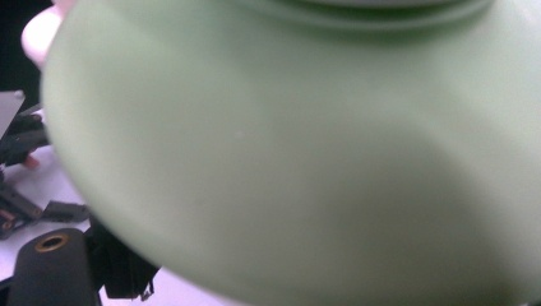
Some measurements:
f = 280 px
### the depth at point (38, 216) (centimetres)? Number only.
27.7

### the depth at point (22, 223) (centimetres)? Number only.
26.9

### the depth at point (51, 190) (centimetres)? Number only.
32.0

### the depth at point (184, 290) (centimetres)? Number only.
25.6

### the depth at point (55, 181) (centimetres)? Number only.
32.7

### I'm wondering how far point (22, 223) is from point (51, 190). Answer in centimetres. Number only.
5.9

